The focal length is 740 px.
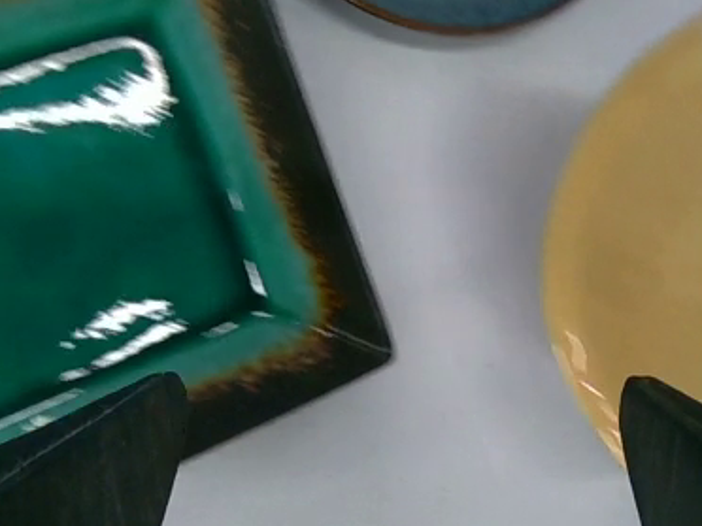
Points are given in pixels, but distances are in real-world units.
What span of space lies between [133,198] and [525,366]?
20.6 cm

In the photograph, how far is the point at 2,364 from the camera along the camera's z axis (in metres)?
0.286

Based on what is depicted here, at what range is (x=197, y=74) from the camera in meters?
0.292

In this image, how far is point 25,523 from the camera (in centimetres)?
9.4

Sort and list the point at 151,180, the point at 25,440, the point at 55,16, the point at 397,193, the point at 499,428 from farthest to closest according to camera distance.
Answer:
the point at 499,428, the point at 397,193, the point at 151,180, the point at 55,16, the point at 25,440

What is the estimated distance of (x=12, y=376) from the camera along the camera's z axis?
28.7cm

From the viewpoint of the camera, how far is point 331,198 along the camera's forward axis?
30.6cm

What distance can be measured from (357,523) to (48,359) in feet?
0.533

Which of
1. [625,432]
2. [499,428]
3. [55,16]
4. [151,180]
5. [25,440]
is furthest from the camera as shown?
[499,428]

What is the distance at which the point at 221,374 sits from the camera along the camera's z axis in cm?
30.8

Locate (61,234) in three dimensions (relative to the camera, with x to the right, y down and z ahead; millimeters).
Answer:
(-107, -10, 288)

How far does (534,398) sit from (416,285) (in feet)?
0.311

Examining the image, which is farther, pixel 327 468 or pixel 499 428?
pixel 499 428

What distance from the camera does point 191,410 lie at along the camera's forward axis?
30.5 cm

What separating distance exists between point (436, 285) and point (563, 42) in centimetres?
13.2

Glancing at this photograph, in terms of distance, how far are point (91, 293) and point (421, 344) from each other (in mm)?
148

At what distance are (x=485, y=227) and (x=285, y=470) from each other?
0.487 ft

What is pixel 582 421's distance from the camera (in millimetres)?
391

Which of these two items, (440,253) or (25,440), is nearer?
(25,440)

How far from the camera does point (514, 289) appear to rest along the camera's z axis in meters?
0.364

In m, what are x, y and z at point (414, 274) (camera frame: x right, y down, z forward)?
(0.030, 0.005, 0.346)

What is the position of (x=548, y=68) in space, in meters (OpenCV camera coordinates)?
(0.095, -0.093, 0.351)
